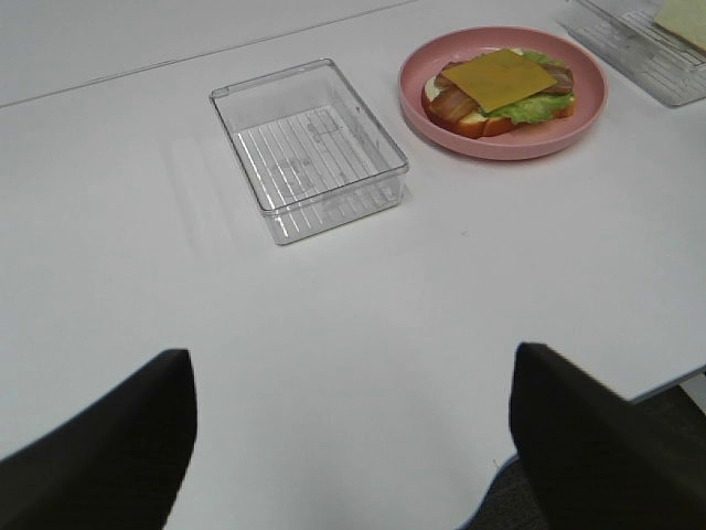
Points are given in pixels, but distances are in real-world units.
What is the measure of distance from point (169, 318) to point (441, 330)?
21.2cm

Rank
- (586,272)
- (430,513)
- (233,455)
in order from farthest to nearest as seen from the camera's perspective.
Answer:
1. (586,272)
2. (233,455)
3. (430,513)

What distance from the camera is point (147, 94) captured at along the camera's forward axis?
0.631m

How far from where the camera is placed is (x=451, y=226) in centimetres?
47.7

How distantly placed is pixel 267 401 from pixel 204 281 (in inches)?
4.86

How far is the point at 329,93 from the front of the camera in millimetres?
586

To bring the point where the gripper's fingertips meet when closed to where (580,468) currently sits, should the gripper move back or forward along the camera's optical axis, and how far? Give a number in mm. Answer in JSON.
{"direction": "back", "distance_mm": 30}

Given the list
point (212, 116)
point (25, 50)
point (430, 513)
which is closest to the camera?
point (430, 513)

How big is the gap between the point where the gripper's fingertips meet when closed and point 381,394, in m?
0.268

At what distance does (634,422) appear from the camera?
0.279 ft

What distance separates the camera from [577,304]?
1.369 feet

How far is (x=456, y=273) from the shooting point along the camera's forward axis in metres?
0.443

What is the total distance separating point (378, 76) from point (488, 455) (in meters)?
0.436

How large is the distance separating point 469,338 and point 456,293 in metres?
0.041

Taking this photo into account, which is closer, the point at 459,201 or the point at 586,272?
the point at 586,272

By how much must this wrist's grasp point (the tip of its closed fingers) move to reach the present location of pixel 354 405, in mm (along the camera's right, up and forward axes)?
(3, -81, 252)

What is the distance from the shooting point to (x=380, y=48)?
67.2 cm

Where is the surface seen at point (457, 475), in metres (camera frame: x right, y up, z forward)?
(0.066, -0.145, 0.340)

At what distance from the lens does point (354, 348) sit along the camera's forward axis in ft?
1.320

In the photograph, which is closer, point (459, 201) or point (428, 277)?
point (428, 277)

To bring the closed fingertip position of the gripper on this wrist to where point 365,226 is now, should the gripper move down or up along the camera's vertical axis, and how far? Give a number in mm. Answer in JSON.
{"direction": "up", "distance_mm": 44}

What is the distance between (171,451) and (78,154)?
53.9cm

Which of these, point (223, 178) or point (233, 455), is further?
point (223, 178)

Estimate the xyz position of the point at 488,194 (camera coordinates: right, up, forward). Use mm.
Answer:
(126, 42, 499)

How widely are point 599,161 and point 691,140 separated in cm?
9.7

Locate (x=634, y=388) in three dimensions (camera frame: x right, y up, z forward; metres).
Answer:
(0.192, -0.100, 0.372)

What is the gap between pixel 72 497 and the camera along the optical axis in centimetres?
7.0
